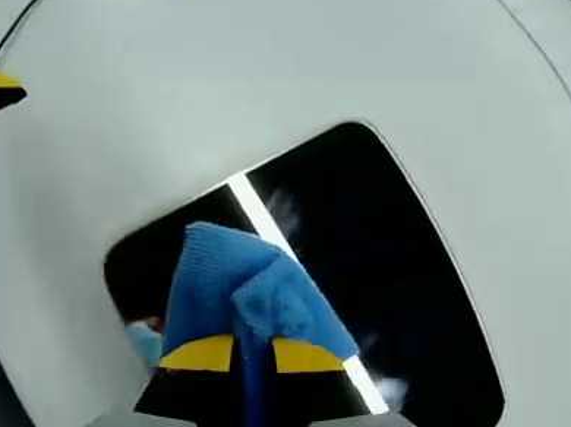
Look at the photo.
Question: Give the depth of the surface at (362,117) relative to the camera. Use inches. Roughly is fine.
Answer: It's 7 in away.

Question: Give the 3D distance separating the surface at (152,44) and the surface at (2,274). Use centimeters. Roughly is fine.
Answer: roughly 17 cm

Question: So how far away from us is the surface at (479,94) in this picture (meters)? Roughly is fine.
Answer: Roughly 0.20 m.

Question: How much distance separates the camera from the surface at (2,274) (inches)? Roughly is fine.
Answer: The surface at (2,274) sits about 5 in away.

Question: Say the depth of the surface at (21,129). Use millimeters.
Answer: Depth: 135 mm.

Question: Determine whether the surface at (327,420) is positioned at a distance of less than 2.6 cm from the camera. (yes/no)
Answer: no

